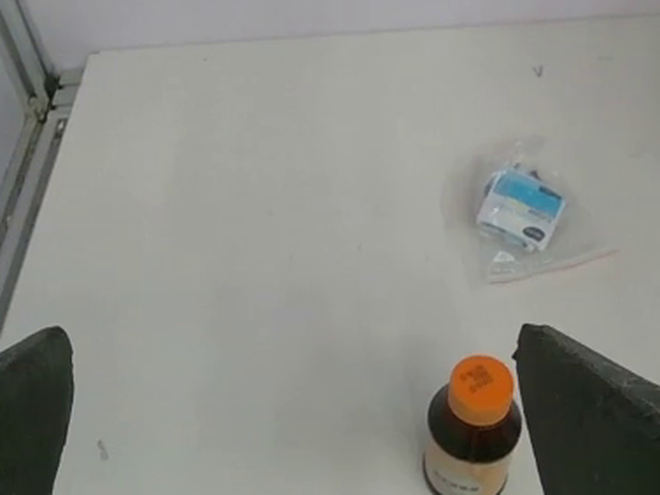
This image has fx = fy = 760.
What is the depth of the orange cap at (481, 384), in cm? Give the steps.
True size ≈ 3.1 cm
Endpoints: (481, 355), (481, 425)
Size in the image = 425 − 355 = 70 px
Distance from the camera = focal length × true size / size in the image = 760 × 3.1 / 70 = 33.7 cm
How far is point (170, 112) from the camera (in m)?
0.62
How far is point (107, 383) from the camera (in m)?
0.46
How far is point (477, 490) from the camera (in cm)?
37.6
